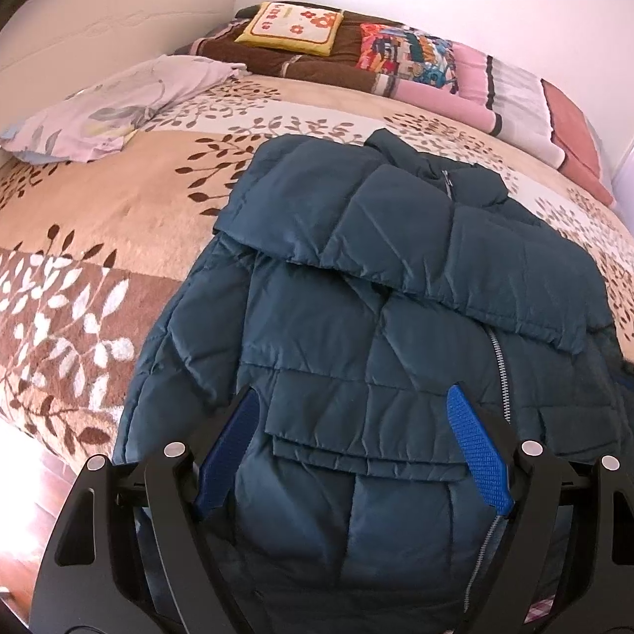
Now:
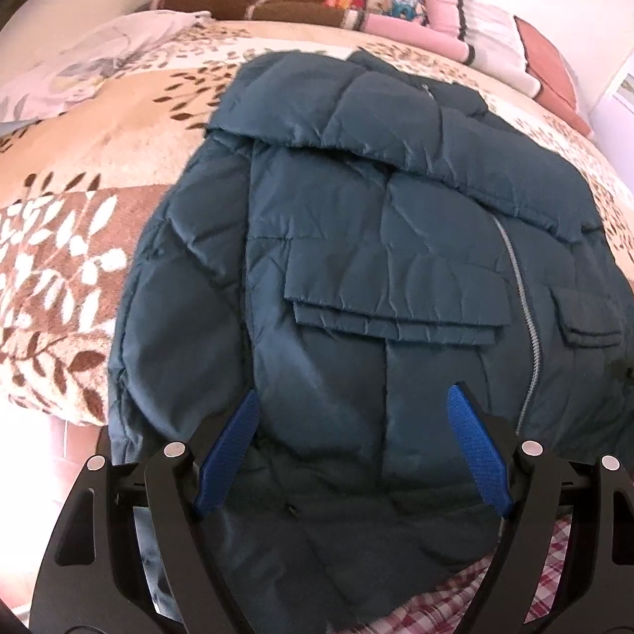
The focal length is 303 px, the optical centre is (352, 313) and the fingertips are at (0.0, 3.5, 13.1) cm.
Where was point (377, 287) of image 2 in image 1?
[351, 429]
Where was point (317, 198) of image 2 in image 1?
[308, 328]
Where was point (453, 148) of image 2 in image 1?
[457, 261]
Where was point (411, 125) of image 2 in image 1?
[416, 237]
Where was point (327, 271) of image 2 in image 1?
[304, 414]
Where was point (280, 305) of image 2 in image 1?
[261, 437]
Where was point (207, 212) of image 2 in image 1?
[204, 332]
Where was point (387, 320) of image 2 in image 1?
[358, 457]
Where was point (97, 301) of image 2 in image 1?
[106, 386]
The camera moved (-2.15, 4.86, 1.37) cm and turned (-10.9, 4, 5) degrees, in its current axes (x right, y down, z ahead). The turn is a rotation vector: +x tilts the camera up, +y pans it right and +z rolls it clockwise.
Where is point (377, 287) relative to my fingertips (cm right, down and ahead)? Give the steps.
In image 1: (351, 429)
Lens distortion: small
With the camera's turn undone = (351, 429) rotated by (10.9, -4, -5) degrees = (338, 367)
Shift in y = 367 − 287 = 80 px
Pixels from centre = 367 − 313 = 54 px
Depth = (focal length × move down − pixels from centre × move ahead) / shift = (303 × 4.86 − 54 × 1.37) / 80 = (1472.58 − 73.98) / 80 = 1398.6 / 80 = 17.5 cm
Right of the camera = (x − centre x) × depth / focal length = (377 − 352) × 17.5 / 303 = 1.4 cm
Down from the camera = (y − centre y) × depth / focal length = (287 − 313) × 17.5 / 303 = -1.5 cm
Offset = (right, down, depth) − fingertips = (1.4, -1.5, 17.5) − (0.0, 3.5, 13.1) = (1.4, -5.0, 4.4) cm
Would the fingertips close on that exact spot? no
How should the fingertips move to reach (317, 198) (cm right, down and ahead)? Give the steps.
In image 1: (308, 328)
Lens distortion: too large to triangulate
Depth ≈ 18.3 cm
Right of the camera ≈ -2.2 cm
Down from the camera ≈ -7.4 cm
Offset = (right, down, depth) − fingertips = (-2.2, -7.4, 18.3) − (0.0, 3.5, 13.1) = (-2.2, -10.9, 5.2) cm
Would the fingertips close on that exact spot? no
